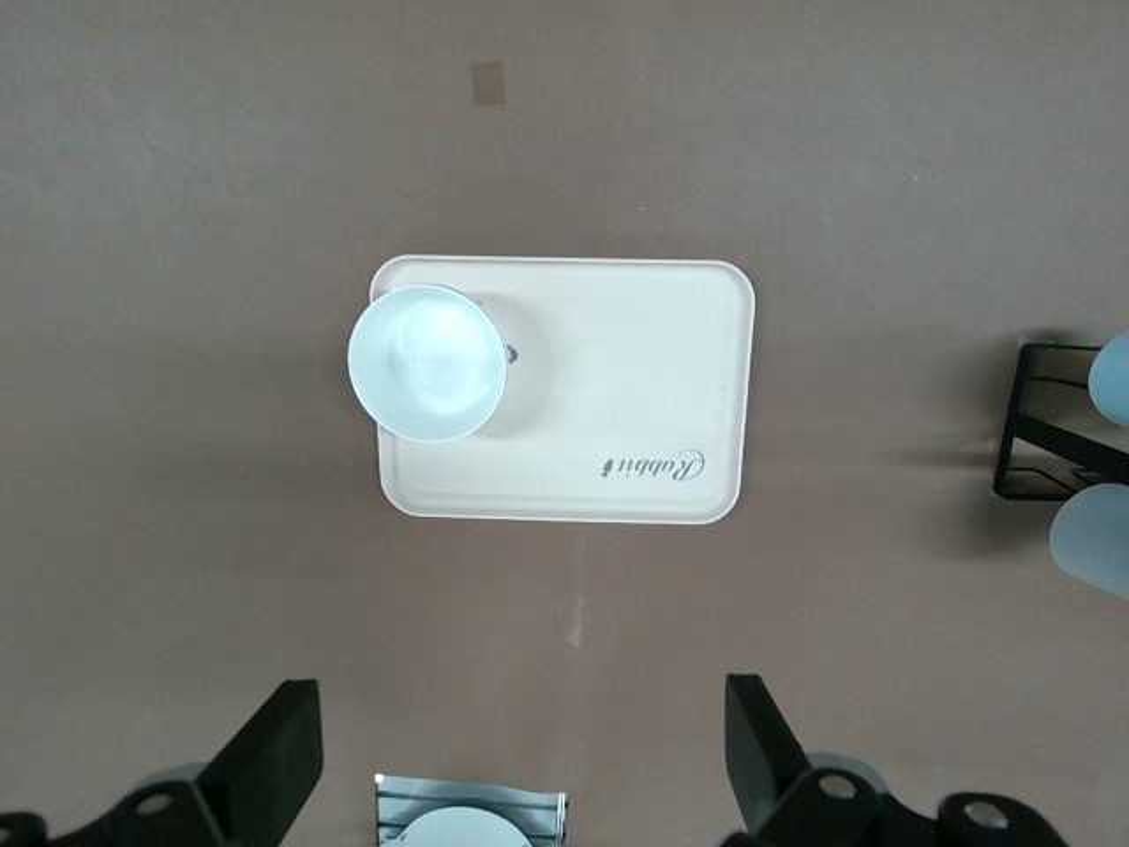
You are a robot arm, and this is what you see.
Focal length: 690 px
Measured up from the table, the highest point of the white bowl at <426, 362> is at 4.9cm.
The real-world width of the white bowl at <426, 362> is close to 12.1cm.
